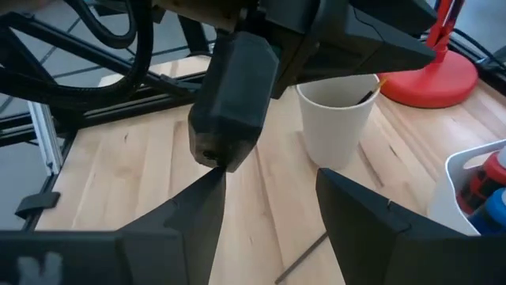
Q1. Is 200mm more than the distance from the fingertips to the white tray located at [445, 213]?
A1. nope

Q2. The white cup — depth, in millimeters? Reply in plain English.
A2. The camera sees the white cup at a depth of 263mm.

Q3. My fingers vs the white cup: how far apart, left to right, in millimeters? Reply in plain English.
A3. The sideways correction needed to align the end effector with the white cup is 76mm to the right.

